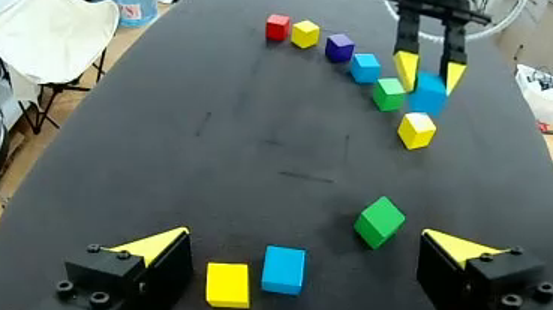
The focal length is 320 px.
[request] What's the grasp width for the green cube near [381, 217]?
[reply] ~1.6 inches
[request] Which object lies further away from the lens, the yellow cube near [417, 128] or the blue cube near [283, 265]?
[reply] The yellow cube
